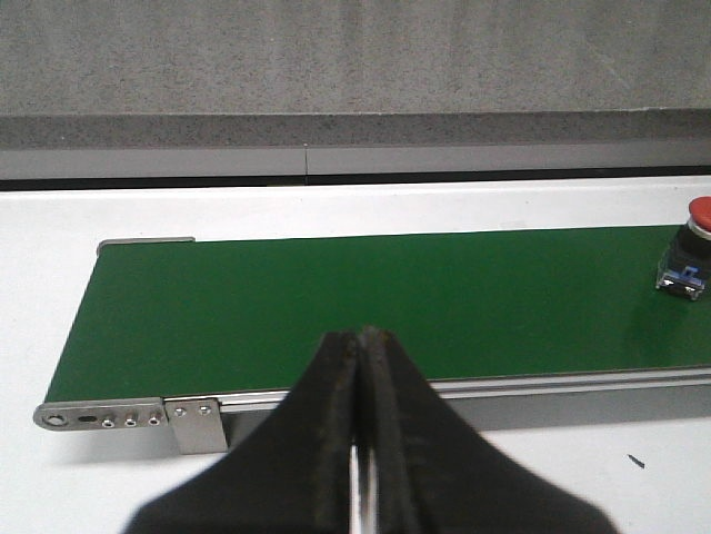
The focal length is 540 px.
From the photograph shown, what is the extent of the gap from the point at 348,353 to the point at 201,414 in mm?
291

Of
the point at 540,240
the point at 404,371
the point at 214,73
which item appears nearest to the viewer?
the point at 404,371

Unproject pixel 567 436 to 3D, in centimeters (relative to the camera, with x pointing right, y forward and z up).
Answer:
(16.0, 41.8, -14.8)

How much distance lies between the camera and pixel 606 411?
0.435 metres

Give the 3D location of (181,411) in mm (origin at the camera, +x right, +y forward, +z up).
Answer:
(-114, 358, -110)

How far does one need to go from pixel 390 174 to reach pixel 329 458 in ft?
1.930

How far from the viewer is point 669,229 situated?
48.8cm

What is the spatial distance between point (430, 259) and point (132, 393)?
24.5 centimetres

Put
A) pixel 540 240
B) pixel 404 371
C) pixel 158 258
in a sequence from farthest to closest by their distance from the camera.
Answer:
pixel 540 240 → pixel 158 258 → pixel 404 371

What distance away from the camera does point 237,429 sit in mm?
410

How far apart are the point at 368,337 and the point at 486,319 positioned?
1.032ft

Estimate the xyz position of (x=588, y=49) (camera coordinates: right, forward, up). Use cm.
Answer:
(30.0, 71.0, 24.9)

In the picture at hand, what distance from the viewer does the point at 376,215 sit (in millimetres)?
602

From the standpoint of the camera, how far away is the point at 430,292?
0.429 meters

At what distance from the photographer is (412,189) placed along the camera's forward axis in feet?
2.094

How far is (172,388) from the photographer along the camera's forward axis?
0.358 m

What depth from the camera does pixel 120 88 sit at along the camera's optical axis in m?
0.593

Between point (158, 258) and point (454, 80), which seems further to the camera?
point (454, 80)

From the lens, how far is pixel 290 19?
75.3 centimetres

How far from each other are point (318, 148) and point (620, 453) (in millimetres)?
407

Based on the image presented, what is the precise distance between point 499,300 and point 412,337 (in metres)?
0.079

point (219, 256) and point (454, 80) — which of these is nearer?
point (219, 256)

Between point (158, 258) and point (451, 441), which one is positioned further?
point (158, 258)
